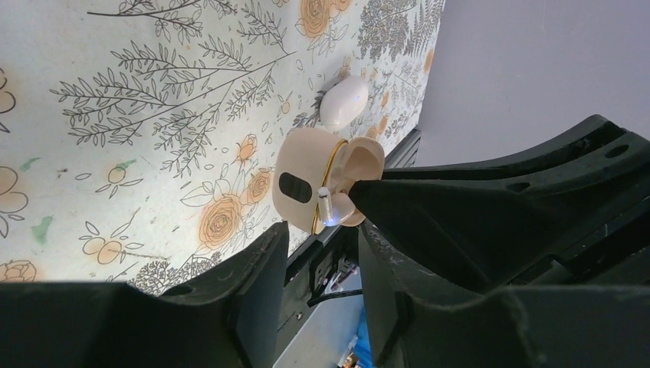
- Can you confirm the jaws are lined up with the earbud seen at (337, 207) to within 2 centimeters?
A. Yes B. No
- A. Yes
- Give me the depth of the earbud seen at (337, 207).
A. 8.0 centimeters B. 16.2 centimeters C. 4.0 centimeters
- B. 16.2 centimeters
